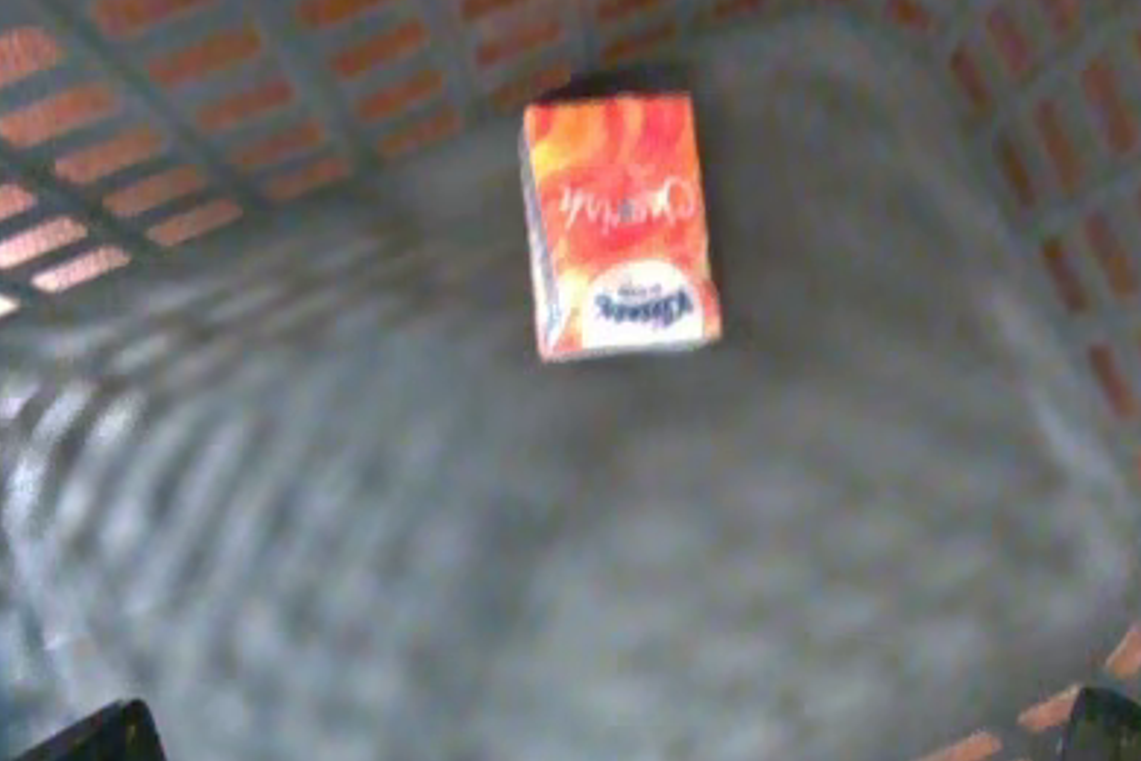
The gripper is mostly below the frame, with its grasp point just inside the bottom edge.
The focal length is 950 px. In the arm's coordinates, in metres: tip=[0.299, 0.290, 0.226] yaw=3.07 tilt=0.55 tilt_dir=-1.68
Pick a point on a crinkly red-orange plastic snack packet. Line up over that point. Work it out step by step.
Crinkly red-orange plastic snack packet: at (627, 297)
Going straight down, the gripper lands at: (603, 583)
Error right in the image ≈ 0.006 m
Error up in the image ≈ 0.085 m
Image right, in the arm's axes = (cos(yaw), sin(yaw)) = (cos(3.07), sin(3.07)) = (-0.997, 0.072)
Image up, in the arm's axes = (-sin(yaw), cos(yaw)) = (-0.072, -0.997)
Move = error right × image right + error up × image up = 0.006 × (-0.997, 0.072) + 0.085 × (-0.072, -0.997) = (-0.012, -0.084) m
Target = tip + move = (0.299, 0.290) + (-0.012, -0.084) = (0.287, 0.206) m
Length of the move = √((-0.012)² + (-0.084)²) = 0.085 m
Lined up before moving (within 0.02 m)? 0.085 ≥ 0.02, so no
